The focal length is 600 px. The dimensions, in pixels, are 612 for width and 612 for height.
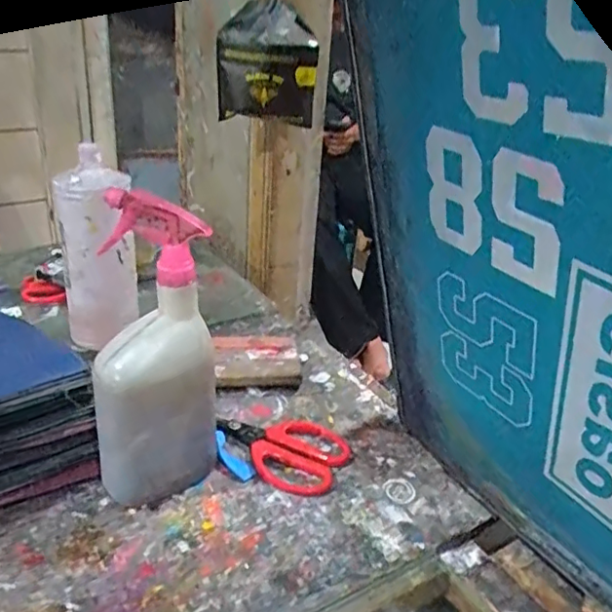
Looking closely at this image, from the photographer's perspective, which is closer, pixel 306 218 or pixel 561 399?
pixel 561 399

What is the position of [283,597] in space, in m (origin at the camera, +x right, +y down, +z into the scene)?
(-0.017, 0.220, 0.452)

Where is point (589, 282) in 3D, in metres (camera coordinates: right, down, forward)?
(0.135, -0.011, 0.285)

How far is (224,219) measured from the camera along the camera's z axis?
1.122 meters

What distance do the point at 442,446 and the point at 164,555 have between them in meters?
0.242

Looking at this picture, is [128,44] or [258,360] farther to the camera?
[128,44]

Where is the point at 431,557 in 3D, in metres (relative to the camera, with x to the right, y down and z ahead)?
(0.104, 0.209, 0.498)

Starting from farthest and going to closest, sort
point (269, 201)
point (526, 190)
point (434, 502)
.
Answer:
point (269, 201), point (434, 502), point (526, 190)

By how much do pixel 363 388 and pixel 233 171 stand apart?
48.5cm

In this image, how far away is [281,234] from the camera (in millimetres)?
1006

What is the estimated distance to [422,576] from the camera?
19.03 inches

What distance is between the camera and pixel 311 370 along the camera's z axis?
739 mm

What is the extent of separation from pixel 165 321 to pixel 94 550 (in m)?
0.190

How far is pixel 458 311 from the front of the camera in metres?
0.388

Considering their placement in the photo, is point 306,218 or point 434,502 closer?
point 434,502

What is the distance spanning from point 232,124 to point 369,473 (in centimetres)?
58.2

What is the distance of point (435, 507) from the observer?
545 mm

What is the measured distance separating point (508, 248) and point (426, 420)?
221 millimetres

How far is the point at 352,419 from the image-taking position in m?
0.655

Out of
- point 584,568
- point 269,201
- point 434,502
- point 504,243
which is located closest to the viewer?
point 504,243

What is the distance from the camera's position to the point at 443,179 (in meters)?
0.343

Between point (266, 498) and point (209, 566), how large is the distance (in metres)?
0.085

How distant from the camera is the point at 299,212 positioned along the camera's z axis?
1.005 metres
